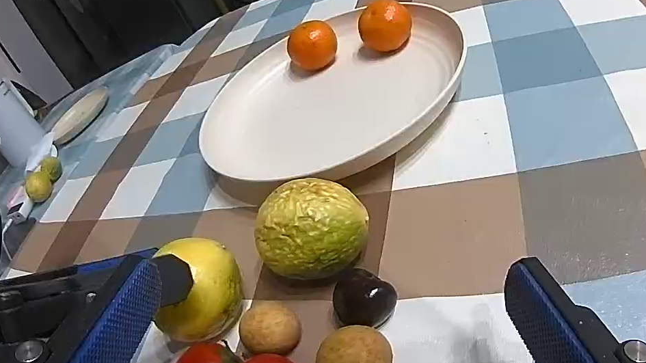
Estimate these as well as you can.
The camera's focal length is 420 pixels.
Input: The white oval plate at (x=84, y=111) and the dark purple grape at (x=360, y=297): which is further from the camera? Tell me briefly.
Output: Looks like the white oval plate.
